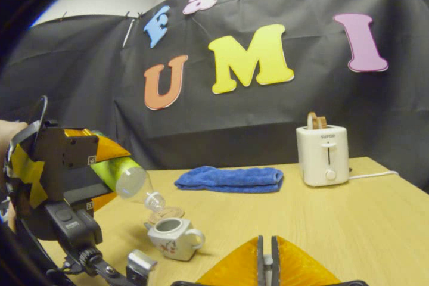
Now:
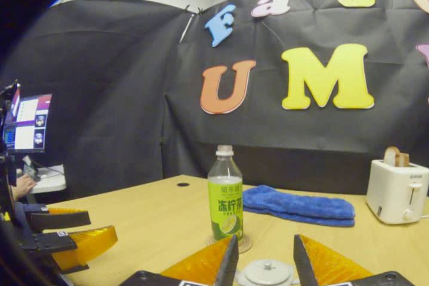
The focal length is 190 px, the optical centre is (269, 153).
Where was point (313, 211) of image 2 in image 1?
[238, 181]
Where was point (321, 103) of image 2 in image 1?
[246, 83]
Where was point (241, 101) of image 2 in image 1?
[178, 93]
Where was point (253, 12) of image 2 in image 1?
[184, 10]
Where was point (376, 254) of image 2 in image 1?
[292, 212]
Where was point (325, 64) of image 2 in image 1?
[246, 47]
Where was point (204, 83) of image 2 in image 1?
[146, 83]
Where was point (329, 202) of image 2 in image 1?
[258, 172]
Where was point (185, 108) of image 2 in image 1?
[132, 108]
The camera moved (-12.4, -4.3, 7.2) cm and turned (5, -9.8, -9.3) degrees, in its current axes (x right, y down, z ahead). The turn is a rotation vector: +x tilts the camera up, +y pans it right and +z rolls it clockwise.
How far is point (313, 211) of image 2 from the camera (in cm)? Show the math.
Same point in image 1: (238, 181)
Lens distortion: too large to triangulate
Estimated depth ≈ 46.3 cm
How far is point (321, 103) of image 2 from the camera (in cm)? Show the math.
Same point in image 1: (246, 83)
Lens distortion: too large to triangulate
Estimated depth ≈ 69.9 cm
